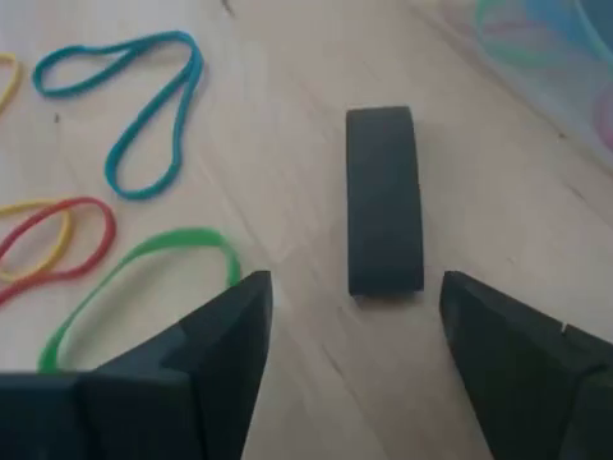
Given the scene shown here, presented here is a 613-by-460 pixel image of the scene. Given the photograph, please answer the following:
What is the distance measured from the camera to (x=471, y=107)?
0.433 feet

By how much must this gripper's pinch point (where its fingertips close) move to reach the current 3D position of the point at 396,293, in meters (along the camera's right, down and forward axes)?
(0.011, -0.001, 0.004)

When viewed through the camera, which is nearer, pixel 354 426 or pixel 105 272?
pixel 354 426

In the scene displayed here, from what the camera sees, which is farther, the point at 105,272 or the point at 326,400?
the point at 105,272

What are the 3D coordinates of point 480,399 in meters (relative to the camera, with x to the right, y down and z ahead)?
(0.038, 0.037, 0.089)

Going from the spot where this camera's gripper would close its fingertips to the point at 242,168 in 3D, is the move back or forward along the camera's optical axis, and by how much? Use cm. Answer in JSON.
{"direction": "forward", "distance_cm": 3.5}

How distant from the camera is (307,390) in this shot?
0.351 ft

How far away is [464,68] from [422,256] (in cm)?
7.7

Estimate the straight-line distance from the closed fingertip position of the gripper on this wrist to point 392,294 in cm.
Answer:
1.0

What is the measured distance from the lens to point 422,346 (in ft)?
0.344

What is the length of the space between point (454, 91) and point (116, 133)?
128 millimetres

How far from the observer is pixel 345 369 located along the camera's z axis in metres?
0.107

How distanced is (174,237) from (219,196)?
20mm

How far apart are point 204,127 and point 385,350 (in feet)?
0.338

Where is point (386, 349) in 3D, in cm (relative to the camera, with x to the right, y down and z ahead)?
(2.1, 3.1, 10.7)

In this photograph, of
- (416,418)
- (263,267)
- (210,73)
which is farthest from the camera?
(210,73)

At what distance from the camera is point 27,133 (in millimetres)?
178

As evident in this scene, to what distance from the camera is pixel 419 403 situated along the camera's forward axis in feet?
0.326

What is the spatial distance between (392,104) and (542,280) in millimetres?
73

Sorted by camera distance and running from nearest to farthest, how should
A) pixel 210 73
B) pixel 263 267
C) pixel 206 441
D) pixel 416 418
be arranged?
pixel 206 441 → pixel 416 418 → pixel 263 267 → pixel 210 73

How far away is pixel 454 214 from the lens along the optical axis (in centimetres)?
11.8

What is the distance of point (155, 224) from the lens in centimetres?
14.1

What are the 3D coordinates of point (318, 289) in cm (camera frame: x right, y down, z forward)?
(0.4, 1.7, 11.8)

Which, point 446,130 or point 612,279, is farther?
point 446,130

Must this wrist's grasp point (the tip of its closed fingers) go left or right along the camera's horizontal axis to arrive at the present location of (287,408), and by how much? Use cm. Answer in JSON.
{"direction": "left", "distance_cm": 1.9}

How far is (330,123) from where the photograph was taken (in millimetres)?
143

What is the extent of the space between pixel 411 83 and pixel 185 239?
9.3 centimetres
